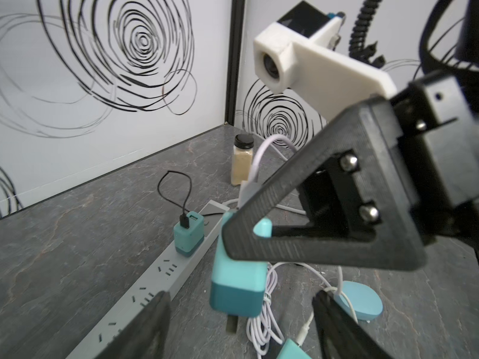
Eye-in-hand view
Q: lateral offset of the teal charger plug near x=236, y=279 from the end effector's fingertips. Report lengths in m.
0.002 metres to the left
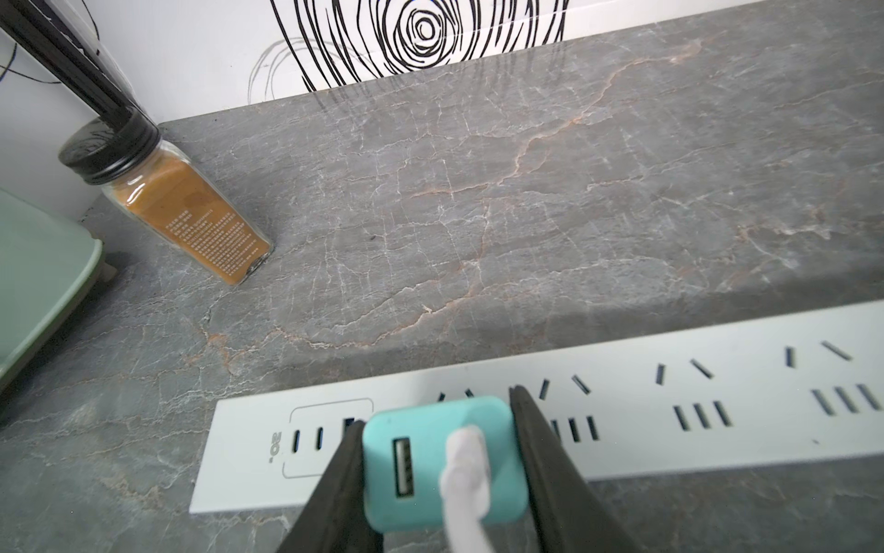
Q: lateral offset of the teal charger near x=421, y=508 from the end effector's fingertips. Report lengths in m.
0.004 metres to the left
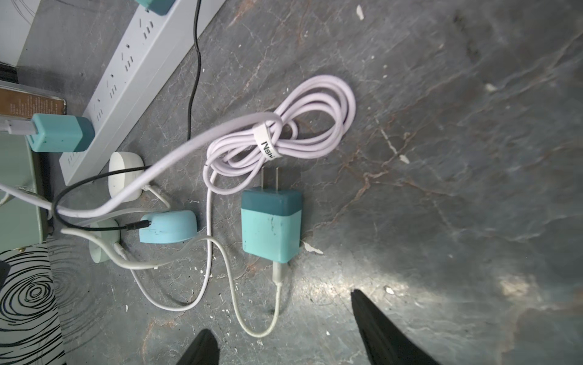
Q: lateral offset of the unplugged charger near x=271, y=224 from the end effector's fingertips. Report lengths in m.
0.014 metres to the left
